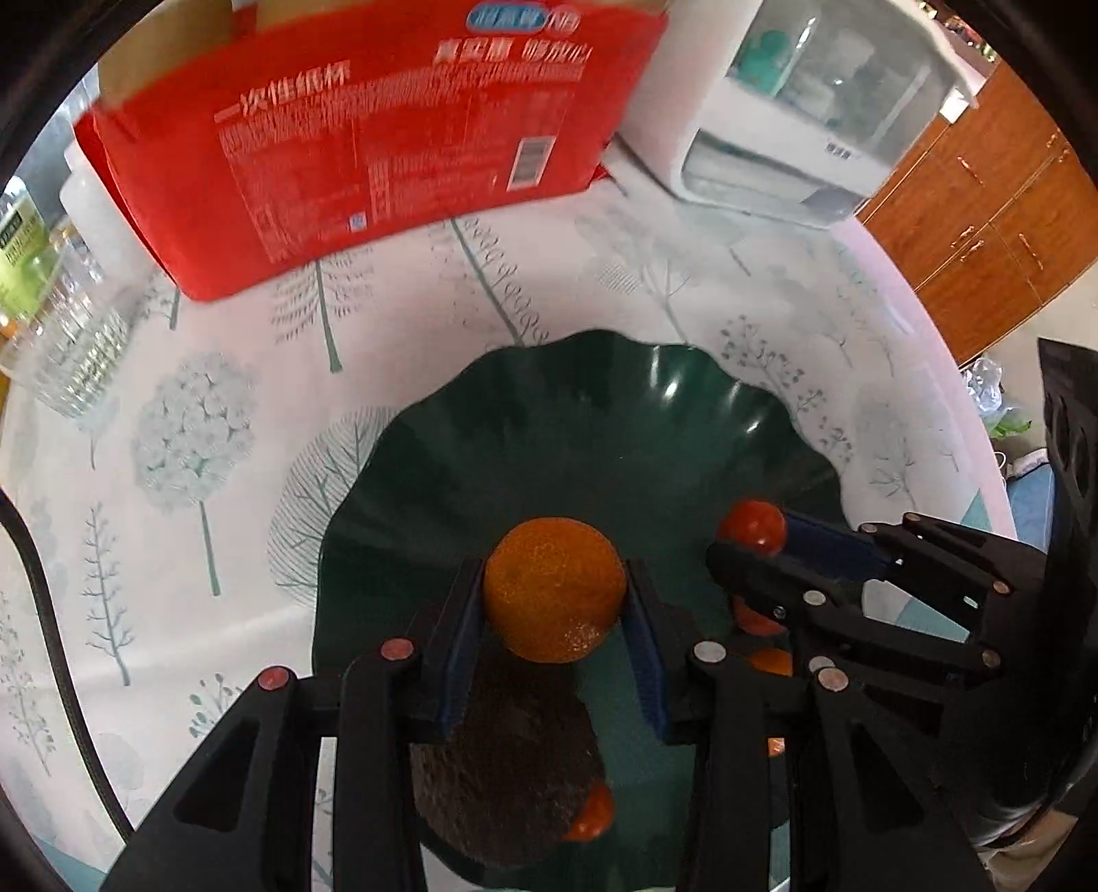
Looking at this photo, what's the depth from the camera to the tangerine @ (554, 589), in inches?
3.8 inches.
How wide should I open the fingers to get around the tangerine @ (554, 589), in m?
0.037 meters.
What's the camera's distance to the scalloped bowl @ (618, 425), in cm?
17.6 centimeters.
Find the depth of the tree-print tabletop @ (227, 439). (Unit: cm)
15.3 centimeters.
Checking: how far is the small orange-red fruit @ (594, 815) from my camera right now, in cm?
10.9 centimeters.
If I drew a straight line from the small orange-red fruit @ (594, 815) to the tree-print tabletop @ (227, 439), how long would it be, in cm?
21.6 centimeters.
